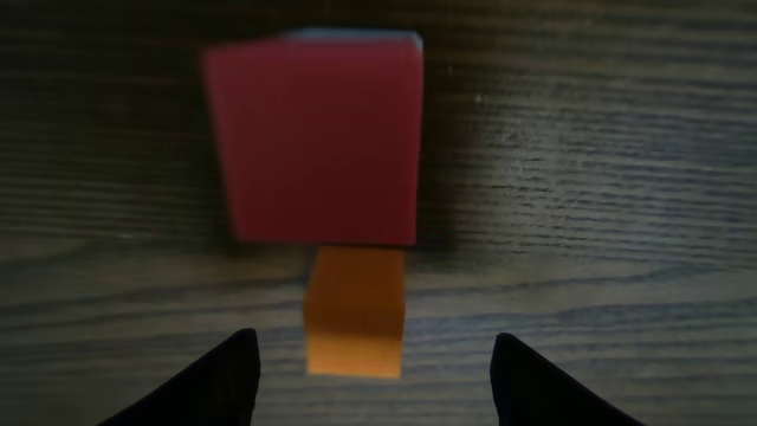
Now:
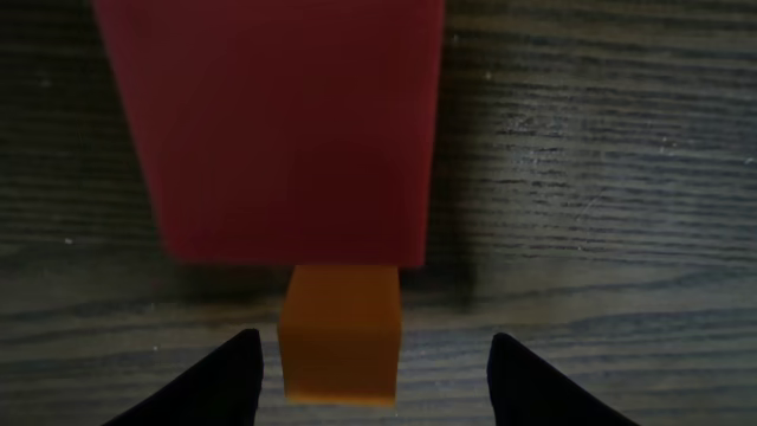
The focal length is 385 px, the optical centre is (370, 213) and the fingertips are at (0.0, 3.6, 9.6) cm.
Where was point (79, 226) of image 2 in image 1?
[134, 223]
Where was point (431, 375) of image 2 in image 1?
[433, 359]
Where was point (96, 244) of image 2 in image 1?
[146, 238]
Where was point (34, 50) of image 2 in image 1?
[111, 80]
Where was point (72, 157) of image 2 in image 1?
[133, 166]
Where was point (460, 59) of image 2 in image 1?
[455, 86]
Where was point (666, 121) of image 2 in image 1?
[631, 136]
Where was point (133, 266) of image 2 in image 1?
[177, 258]
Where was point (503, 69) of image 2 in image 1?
[491, 93]
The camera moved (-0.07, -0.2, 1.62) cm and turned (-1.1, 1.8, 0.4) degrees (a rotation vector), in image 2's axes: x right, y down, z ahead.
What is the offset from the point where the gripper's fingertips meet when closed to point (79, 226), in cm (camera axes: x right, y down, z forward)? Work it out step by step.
Same point in image 1: (134, 223)
Lens distortion: small
With the camera's turn undone = (134, 223) rotated by (1.1, -1.8, -0.4) degrees = (117, 217)
Shift in x = 117 - 79 = 38 px
Pixels from centre = 117 - 370 = -253 px
Depth = (focal length × move right - pixels from centre × move ahead) / shift = (385 × (-0.07) - (-253) × 1.62) / 38 = (-26.95 - (-409.86)) / 38 = 382.91 / 38 = 10.1 cm
Right of the camera = (x - centre x) × depth / focal length = (79 - 370) × 10.1 / 385 = -7.6 cm
Down from the camera = (y - centre y) × depth / focal length = (226 - 213) × 10.1 / 385 = 0.3 cm
Offset = (right, down, depth) - fingertips = (-7.6, 0.3, 10.1) - (0.0, 3.6, 9.6) = (-7.6, -3.3, 0.5) cm
Between the fingers? no
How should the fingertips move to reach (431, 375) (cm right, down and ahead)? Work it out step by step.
Same point in image 1: (433, 359)
Lens distortion: small
With the camera's turn undone = (433, 359) rotated by (1.1, -1.8, -0.4) degrees = (421, 350)
Shift in y = 350 - 375 = -25 px
Pixels from centre = 350 - 213 = 137 px
Depth = (focal length × move down - pixels from centre × move ahead) / shift = (385 × (-0.2) - 137 × 1.62) / (-25) = (-77 - 221.94) / (-25) = -298.94 / (-25) = 12.0 cm
Right of the camera = (x - centre x) × depth / focal length = (431 - 370) × 12.0 / 385 = 1.9 cm
Down from the camera = (y - centre y) × depth / focal length = (375 - 213) × 12.0 / 385 = 5.0 cm
Offset = (right, down, depth) - fingertips = (1.9, 5.0, 12.0) - (0.0, 3.6, 9.6) = (1.9, 1.4, 2.4) cm
Between the fingers? no
